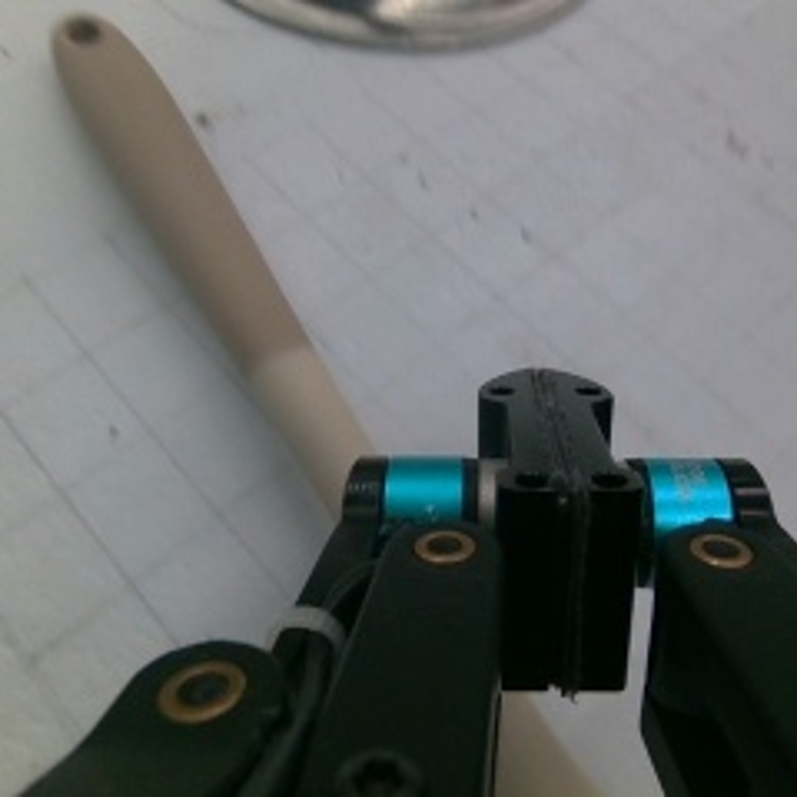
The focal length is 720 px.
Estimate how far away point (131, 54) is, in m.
0.19
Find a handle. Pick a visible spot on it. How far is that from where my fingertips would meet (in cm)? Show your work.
Where the fingertips would meet: at (530, 446), depth ≈ 11.4 cm
Handle: at (124, 104), depth ≈ 17.6 cm
Forward = object depth - fingertip depth = 17.6 - 11.4 = 6.2 cm
Right of the fingertips ≈ -9.4 cm
Down from the fingertips ≈ -8.0 cm
Total distance = √(forward² + right² + down²) = √(6.2² + (-9.4)² + (-8.0)²) = 13.8 cm
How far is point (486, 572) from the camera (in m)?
0.07
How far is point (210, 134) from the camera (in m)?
0.19
